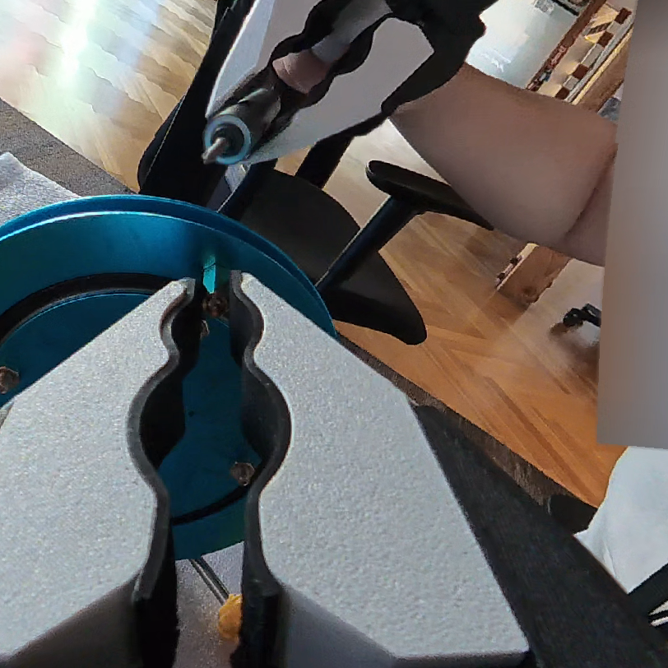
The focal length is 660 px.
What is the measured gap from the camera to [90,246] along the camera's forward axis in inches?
5.73

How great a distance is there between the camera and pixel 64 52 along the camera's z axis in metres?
2.93

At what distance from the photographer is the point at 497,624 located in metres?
0.07

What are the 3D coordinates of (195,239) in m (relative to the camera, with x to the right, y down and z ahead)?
(-0.033, -0.022, 0.150)

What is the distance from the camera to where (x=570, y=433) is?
8.898 feet

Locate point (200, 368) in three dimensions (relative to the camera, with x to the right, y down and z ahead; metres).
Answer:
(-0.034, 0.009, 0.160)

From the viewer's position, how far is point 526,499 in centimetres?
8.6

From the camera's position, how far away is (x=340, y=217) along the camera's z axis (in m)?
1.56

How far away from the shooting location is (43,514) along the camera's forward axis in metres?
0.07

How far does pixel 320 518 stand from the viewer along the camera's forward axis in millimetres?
79

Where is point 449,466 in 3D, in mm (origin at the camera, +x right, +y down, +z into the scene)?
(14, 17, 89)

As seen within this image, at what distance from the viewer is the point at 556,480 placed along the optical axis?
90.96 inches
